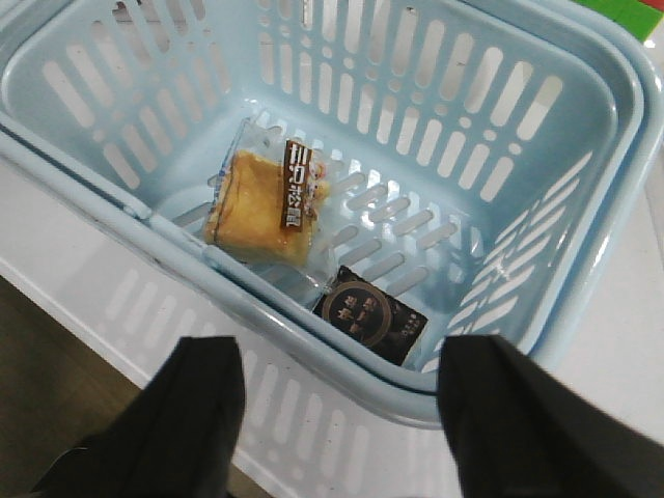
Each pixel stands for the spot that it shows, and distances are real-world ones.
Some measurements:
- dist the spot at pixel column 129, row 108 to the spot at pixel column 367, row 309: 21.5 cm
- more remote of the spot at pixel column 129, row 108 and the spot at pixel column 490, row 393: The spot at pixel column 129, row 108
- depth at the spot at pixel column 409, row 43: 33.4 cm
